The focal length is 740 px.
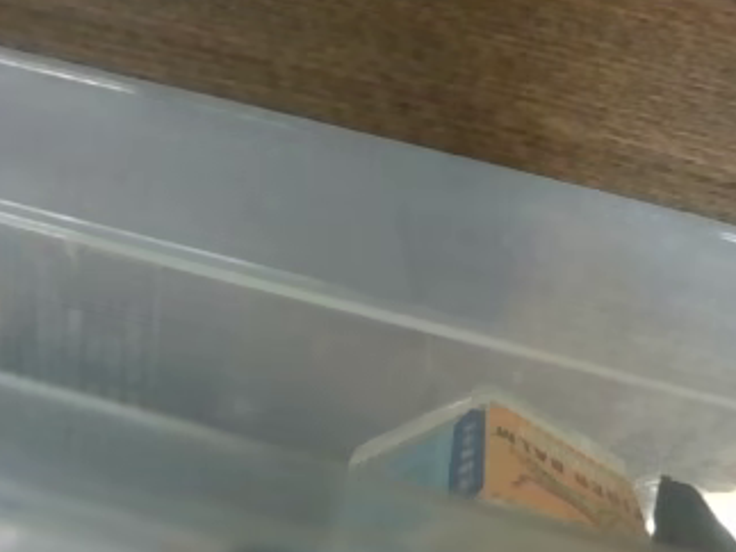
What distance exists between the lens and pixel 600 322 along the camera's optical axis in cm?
12.7

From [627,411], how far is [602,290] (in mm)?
25

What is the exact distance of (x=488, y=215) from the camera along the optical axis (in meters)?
0.124

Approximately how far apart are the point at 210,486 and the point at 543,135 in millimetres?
88

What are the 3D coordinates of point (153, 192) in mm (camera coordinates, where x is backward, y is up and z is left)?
(-137, 15, 38)

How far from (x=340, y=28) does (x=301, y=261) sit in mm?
41

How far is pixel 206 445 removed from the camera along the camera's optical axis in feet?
0.483

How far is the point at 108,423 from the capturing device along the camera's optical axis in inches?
5.89

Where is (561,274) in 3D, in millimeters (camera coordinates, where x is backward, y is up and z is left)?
(-125, 0, -34)

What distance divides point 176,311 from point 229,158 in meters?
0.033

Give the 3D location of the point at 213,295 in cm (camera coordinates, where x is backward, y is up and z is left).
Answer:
(-14.2, -0.4, 2.8)

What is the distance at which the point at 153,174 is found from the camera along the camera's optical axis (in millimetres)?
135

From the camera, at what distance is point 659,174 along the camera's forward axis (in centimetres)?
11.5

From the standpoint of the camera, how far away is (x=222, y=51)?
0.408 ft

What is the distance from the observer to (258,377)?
14.6 cm

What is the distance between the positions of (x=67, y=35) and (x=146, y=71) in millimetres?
15

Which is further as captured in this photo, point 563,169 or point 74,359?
point 74,359

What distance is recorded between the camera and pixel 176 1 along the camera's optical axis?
123 mm

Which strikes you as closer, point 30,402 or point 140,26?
point 140,26

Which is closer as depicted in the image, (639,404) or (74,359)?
(639,404)

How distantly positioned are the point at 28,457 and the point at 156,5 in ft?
0.288
